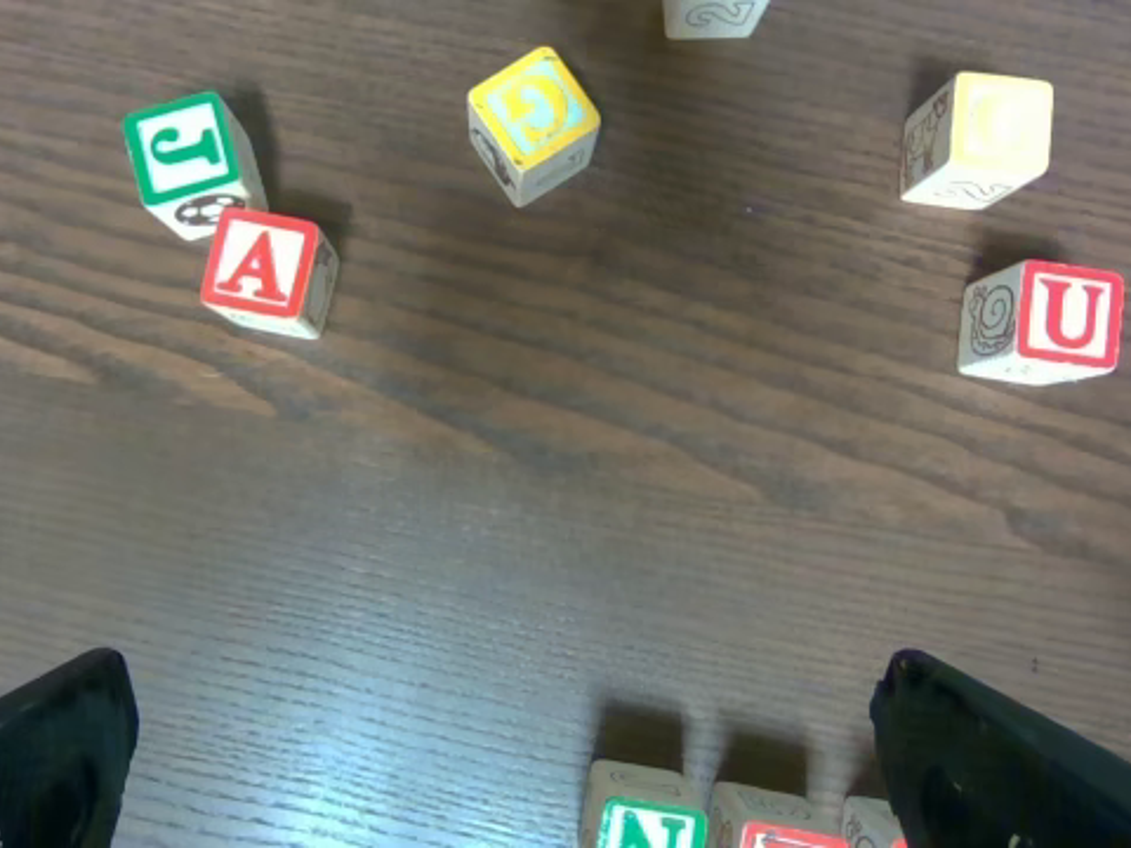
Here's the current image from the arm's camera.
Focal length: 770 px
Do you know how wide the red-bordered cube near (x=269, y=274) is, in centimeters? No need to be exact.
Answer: Roughly 4 cm.
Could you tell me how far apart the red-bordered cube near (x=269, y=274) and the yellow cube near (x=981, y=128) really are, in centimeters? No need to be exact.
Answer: approx 22 cm
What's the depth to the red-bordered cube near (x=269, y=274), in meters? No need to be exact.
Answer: Roughly 0.22 m.
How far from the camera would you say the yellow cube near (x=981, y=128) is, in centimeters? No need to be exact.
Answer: About 23 cm from the camera.
